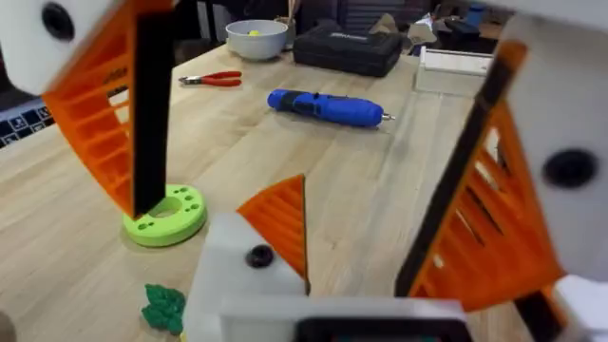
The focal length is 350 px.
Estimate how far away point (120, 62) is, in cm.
13.2
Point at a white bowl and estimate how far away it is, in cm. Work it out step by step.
Location: (260, 47)
Endpoints: (228, 39), (285, 39)
Apparent size = 285 − 228 = 57 px
Real size ≈ 13.6 cm
Distance from the camera = focal length × real size ÷ apparent size = 350 × 13.6 ÷ 57 = 83.5 cm
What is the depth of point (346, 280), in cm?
34.3
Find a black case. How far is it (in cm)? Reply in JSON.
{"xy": [364, 55], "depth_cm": 76.4}
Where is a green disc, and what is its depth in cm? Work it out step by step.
Location: (172, 222)
Endpoints: (135, 241), (201, 195)
Apparent size = √((201 − 135)² + (241 − 195)²) = 80 px
Real size ≈ 8.6 cm
Distance from the camera = focal length × real size ÷ apparent size = 350 × 8.6 ÷ 80 = 37.6 cm
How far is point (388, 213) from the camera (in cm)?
42.2
